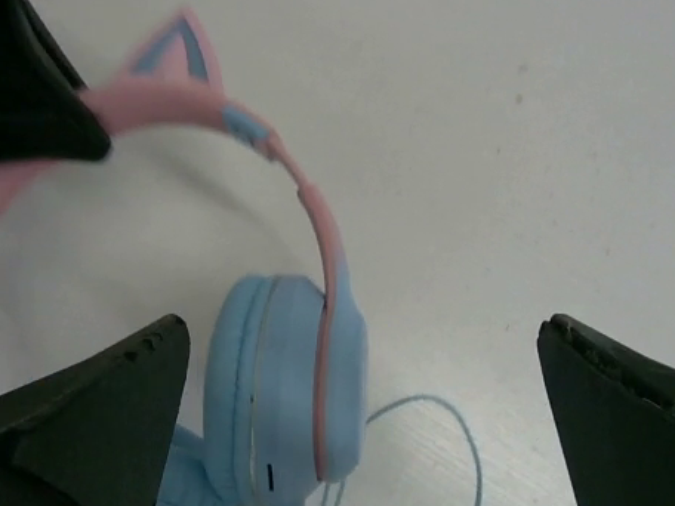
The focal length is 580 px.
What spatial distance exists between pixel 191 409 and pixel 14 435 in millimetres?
309

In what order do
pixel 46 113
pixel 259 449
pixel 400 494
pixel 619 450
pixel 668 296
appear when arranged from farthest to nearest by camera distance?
pixel 668 296
pixel 400 494
pixel 46 113
pixel 259 449
pixel 619 450

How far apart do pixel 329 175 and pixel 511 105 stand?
0.482 ft

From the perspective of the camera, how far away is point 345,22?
17.31 inches

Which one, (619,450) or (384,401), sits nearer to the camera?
(619,450)

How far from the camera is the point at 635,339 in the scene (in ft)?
1.28

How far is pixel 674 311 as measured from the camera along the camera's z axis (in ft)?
1.29

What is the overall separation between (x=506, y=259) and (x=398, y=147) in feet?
0.36

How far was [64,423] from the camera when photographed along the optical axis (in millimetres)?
91

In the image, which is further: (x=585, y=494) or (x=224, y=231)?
(x=224, y=231)

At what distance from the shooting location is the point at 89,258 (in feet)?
1.31

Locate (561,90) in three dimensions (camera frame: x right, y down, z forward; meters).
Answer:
(0.170, -0.123, 0.429)

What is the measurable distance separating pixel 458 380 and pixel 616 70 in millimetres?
268

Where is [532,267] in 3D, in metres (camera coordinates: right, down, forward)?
(0.135, 0.010, 0.400)

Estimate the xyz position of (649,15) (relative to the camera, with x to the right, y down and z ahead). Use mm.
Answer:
(249, -190, 445)

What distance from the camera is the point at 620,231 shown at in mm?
406

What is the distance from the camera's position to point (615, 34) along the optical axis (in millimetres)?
441

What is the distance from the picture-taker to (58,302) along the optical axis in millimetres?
392

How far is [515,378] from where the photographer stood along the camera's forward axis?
0.38m

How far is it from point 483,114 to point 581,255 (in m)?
0.12

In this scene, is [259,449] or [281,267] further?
[281,267]

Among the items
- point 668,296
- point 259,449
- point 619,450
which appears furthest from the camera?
point 668,296

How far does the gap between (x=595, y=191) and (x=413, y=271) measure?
148 mm
